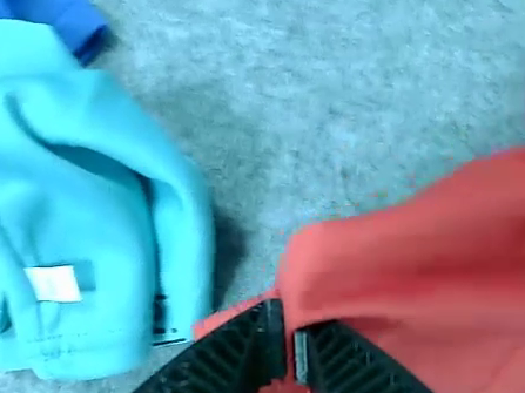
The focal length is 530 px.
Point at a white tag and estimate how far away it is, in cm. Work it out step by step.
Location: (54, 282)
Endpoints: (33, 286), (76, 283)
Size in the image = √((76 − 33)² + (286 − 283)²) = 43 px
Real size ≈ 1.6 cm
Depth = focal length × real size / size in the image = 530 × 1.6 / 43 = 19.7 cm
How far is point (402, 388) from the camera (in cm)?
9.9
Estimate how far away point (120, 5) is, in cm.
25.0
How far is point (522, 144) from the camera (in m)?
0.251
